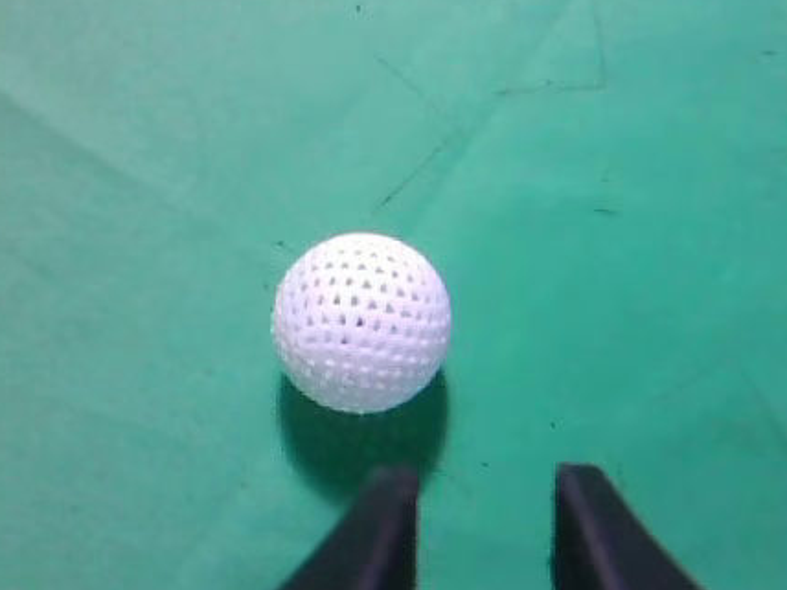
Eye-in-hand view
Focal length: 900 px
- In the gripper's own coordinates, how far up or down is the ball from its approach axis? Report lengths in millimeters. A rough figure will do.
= up 5
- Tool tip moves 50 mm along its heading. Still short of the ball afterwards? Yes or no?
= Yes
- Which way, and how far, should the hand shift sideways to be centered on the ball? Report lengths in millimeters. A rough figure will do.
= left 26
